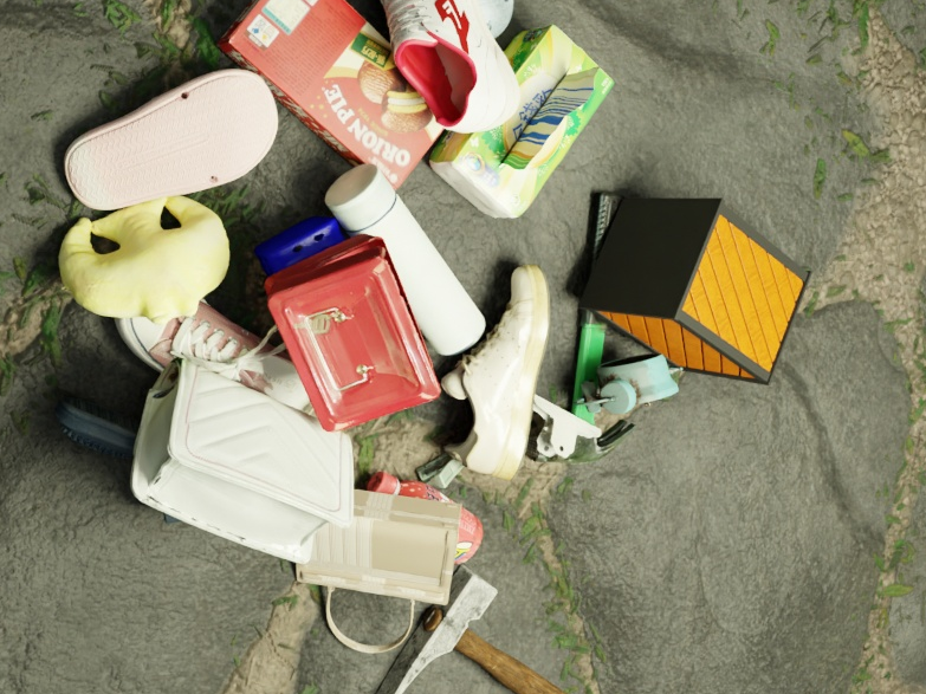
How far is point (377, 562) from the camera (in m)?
1.151
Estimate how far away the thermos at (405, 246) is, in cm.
114.5
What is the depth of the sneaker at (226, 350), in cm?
110.3
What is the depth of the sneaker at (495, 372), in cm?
121.3
